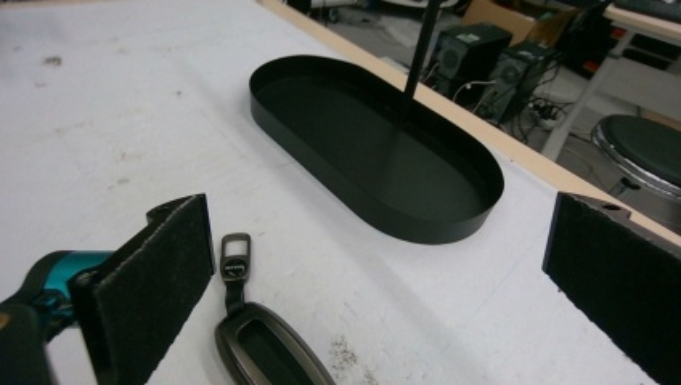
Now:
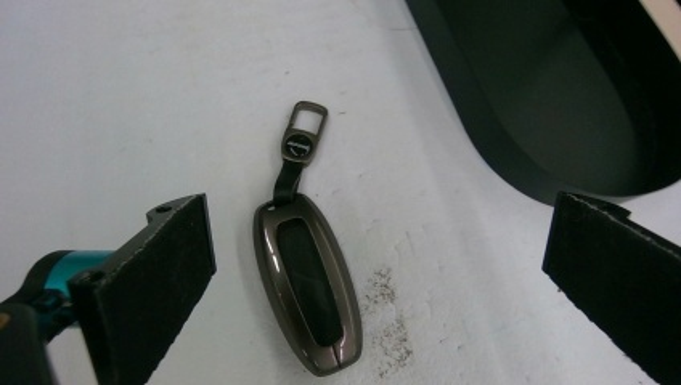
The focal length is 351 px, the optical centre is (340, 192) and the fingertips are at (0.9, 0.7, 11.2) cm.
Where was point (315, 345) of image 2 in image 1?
out of view
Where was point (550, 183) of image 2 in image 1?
[428, 227]
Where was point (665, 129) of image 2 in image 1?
[482, 171]
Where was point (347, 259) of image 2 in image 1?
[306, 341]
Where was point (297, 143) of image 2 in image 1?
[233, 265]
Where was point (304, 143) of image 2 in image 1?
[239, 264]
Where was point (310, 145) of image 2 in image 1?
[244, 264]
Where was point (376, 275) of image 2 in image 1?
[334, 345]
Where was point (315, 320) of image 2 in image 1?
out of view
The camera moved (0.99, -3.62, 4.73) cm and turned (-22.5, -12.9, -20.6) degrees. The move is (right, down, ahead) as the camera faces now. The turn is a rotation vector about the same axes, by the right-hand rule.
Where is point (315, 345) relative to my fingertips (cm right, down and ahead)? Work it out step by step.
Match in image 1: out of view, so can't triangulate
Estimated depth ≈ 15.9 cm
Right of the camera = (x - centre x) * depth / focal length = (315 - 340) * 15.9 / 351 = -1.1 cm
Down from the camera = (y - centre y) * depth / focal length = (345 - 192) * 15.9 / 351 = 6.9 cm
From the fingertips = (right, down, depth) - fingertips = (-1.1, 6.9, 15.9) - (0.9, 0.7, 11.2) = (-2.0, 6.2, 4.7) cm
Between the fingers? no
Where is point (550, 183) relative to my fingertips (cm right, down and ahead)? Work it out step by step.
Match in image 1: (428, 227)
Lens distortion: small
Corrected for the turn = (428, 227) rotated by (22.5, 12.9, 20.6) degrees = (526, 134)
Disparity in y = 134 - 183 = -49 px
Pixels from centre = 134 - 192 = -58 px
Depth = (focal length * move down - pixels from centre * move ahead) / disparity = (351 * (-3.62) - (-58) * 4.73) / (-49) = (-1270.62 - (-274.34)) / (-49) = -996.28 / (-49) = 20.3 cm
Right of the camera ≈ 12.3 cm
Down from the camera ≈ -0.5 cm
From the fingertips = (right, down, depth) - fingertips = (12.3, -0.5, 20.3) - (0.9, 0.7, 11.2) = (11.4, -1.2, 9.1) cm
Between the fingers? no
